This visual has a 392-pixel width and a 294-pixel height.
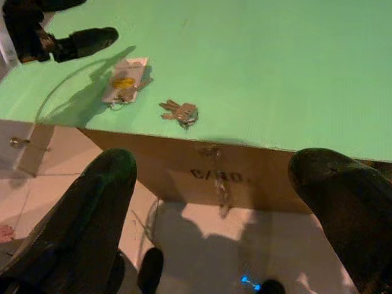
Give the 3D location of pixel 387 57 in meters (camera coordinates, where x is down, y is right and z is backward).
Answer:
(-0.090, 0.192, -0.255)

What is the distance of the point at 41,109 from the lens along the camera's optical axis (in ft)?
1.23

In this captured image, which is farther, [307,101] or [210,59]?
[210,59]

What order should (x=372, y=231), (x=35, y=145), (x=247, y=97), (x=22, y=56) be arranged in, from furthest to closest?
1. (x=35, y=145)
2. (x=247, y=97)
3. (x=22, y=56)
4. (x=372, y=231)

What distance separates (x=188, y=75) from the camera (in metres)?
0.32

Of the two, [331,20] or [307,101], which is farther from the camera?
[331,20]

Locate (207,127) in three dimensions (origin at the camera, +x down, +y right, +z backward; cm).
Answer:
(-2.1, 1.2, -27.8)

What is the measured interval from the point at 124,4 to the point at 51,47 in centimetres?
29.1

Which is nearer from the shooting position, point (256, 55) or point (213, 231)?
point (256, 55)

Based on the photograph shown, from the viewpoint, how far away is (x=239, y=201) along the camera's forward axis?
0.66 meters

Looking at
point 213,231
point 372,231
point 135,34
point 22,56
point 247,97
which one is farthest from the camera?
point 213,231

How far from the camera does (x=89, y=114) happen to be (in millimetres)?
341

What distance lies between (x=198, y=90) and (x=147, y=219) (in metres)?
0.60

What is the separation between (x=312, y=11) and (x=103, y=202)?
13.75 inches

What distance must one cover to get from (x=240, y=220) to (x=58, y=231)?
2.292 feet

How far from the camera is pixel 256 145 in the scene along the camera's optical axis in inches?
9.98

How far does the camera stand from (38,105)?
38.5cm

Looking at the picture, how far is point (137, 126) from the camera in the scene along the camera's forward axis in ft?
1.01

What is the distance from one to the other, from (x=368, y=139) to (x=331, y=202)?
18.5cm

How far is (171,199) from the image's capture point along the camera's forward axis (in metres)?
0.78

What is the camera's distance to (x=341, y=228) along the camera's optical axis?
0.07m

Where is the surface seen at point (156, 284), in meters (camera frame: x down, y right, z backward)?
(0.352, -0.100, -0.652)

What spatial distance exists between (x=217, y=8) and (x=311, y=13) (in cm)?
13.4
